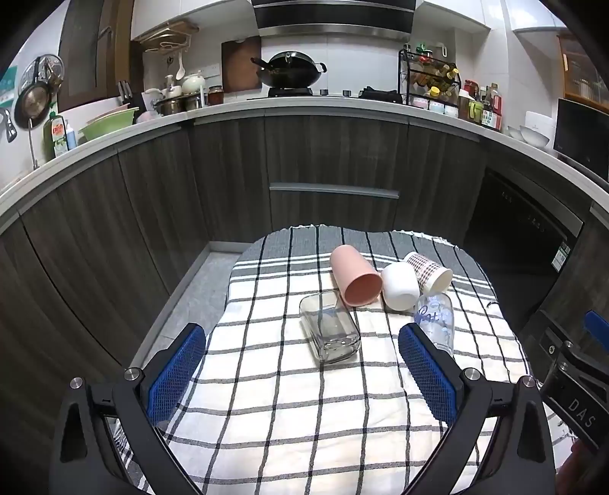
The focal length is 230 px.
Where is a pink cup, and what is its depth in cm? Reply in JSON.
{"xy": [354, 275], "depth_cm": 36.4}
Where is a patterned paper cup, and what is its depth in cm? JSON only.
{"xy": [428, 272], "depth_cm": 38.1}
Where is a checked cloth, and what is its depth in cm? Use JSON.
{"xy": [289, 396], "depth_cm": 27.2}
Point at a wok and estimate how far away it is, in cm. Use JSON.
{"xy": [290, 71], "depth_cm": 82.0}
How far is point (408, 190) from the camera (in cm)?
94.5
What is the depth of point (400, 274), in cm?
37.4
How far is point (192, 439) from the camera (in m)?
0.205
